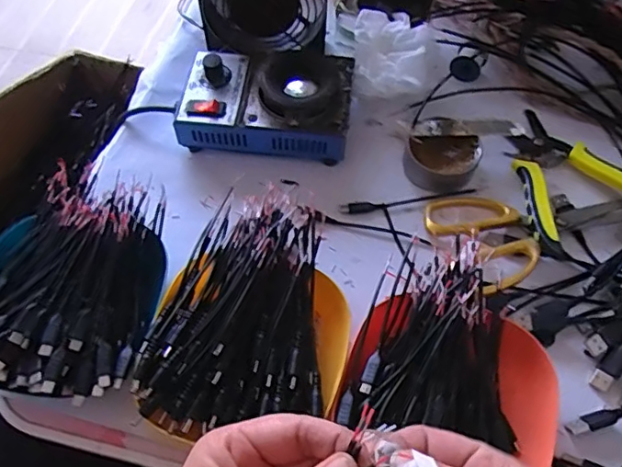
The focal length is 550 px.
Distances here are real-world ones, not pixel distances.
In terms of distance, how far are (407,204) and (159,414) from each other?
0.841 feet

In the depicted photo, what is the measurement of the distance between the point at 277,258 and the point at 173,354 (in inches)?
3.81

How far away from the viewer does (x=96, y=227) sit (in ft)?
1.360

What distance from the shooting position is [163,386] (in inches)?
14.01

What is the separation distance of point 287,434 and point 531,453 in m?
0.188

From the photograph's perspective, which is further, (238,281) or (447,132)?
(447,132)

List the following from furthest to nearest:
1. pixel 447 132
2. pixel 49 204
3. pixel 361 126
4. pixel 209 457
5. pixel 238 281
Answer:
pixel 361 126 > pixel 447 132 > pixel 49 204 > pixel 238 281 > pixel 209 457

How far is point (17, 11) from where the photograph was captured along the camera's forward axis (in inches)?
52.91

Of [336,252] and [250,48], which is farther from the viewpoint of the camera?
[250,48]

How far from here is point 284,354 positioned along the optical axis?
370 millimetres

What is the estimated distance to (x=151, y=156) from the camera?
50.2cm

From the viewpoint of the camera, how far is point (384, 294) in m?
0.400

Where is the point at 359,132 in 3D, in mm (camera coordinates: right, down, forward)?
(46, -96, 526)

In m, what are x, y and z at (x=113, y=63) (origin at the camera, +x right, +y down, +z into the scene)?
(-0.273, -0.234, 0.759)

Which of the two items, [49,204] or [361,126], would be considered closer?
[49,204]

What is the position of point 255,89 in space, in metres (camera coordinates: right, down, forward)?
(-0.049, -0.126, 0.485)

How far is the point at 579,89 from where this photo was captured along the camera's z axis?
20.99 inches

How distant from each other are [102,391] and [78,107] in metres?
0.523

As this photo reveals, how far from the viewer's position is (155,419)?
0.355 metres

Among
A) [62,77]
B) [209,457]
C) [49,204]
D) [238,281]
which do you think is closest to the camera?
[209,457]

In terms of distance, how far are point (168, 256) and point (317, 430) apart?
216mm

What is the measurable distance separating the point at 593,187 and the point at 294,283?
0.280m

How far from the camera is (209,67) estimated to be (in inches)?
19.03
